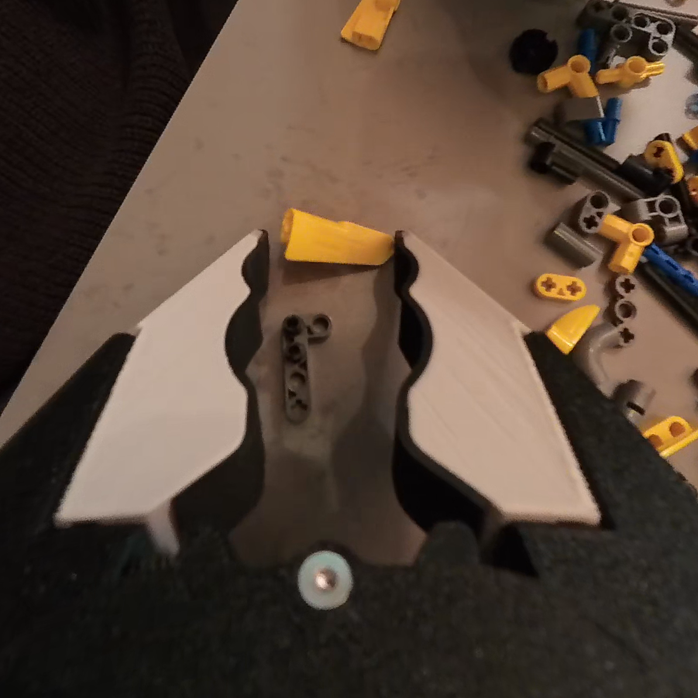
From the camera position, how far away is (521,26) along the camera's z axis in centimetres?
15.9

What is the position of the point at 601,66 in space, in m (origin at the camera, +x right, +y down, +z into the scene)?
(0.088, -0.100, 0.155)

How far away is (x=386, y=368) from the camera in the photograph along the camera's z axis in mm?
151

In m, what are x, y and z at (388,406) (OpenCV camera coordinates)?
(0.012, 0.016, 0.150)

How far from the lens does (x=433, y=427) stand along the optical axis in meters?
0.078

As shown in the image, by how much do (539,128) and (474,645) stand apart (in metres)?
0.154

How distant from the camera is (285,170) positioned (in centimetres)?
15.3

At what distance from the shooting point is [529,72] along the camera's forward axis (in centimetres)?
15.7

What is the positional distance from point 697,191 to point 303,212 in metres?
0.130

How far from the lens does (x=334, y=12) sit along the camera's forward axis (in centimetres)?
15.6

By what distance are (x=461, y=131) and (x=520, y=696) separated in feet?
0.504

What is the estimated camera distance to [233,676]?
50 millimetres

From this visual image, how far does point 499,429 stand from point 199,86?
0.150m

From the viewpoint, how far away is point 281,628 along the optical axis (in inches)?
2.09

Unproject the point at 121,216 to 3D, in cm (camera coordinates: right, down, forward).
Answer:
(-7.5, -4.5, 14.9)

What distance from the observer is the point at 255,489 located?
3.07 inches
